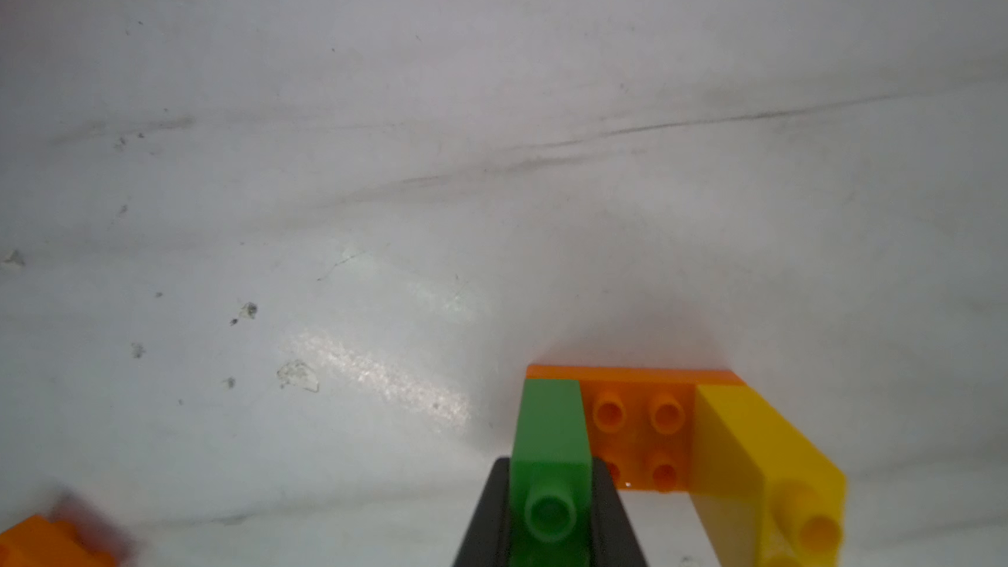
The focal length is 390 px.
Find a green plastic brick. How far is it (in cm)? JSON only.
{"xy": [550, 463], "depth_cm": 7.2}
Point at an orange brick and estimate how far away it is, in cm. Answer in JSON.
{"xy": [636, 402], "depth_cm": 10.5}
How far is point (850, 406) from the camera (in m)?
0.121
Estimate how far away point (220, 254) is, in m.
0.117
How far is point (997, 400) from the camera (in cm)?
12.0
